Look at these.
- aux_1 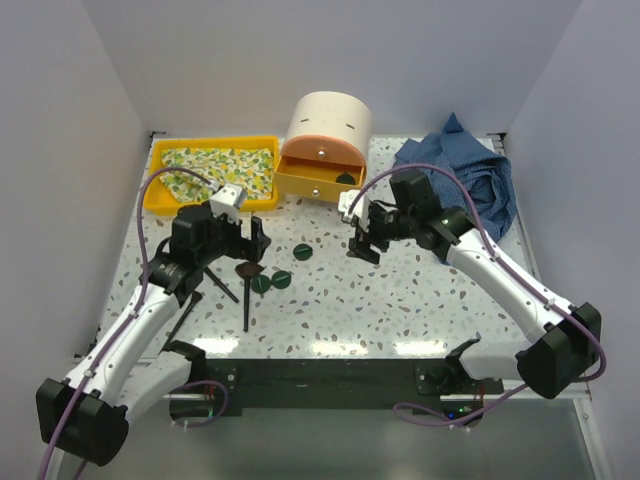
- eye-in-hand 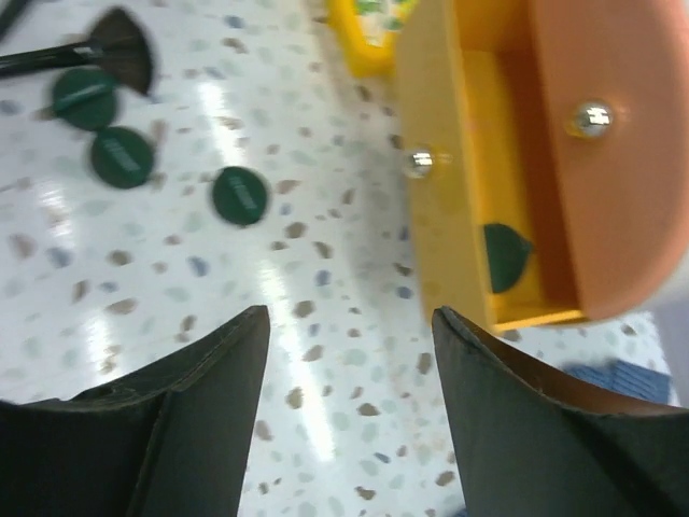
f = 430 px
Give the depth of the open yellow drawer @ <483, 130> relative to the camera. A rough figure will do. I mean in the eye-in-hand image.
33 centimeters.

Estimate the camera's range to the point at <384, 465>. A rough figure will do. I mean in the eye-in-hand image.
39 centimeters.

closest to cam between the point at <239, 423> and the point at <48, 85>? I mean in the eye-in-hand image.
The point at <239, 423>.

